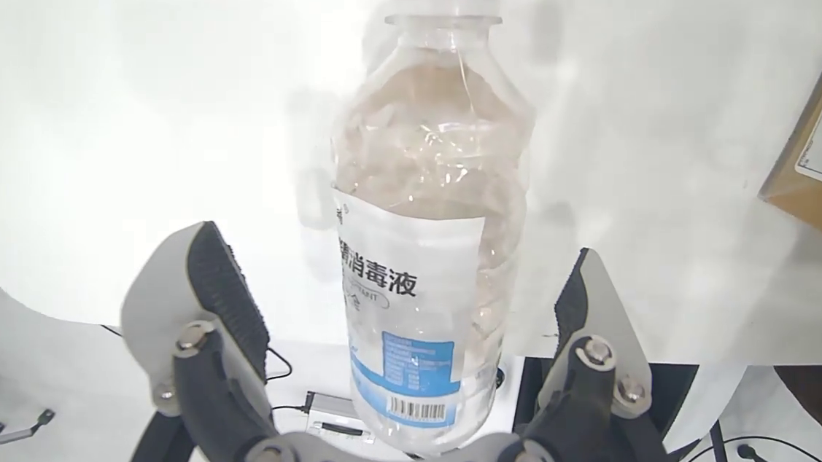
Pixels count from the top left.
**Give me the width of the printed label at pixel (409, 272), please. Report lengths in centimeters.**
4.2 cm

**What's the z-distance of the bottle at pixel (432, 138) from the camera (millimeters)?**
81 mm

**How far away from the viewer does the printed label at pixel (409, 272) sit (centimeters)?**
9.4 cm

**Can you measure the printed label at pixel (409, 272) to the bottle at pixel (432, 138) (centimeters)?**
3.5 cm

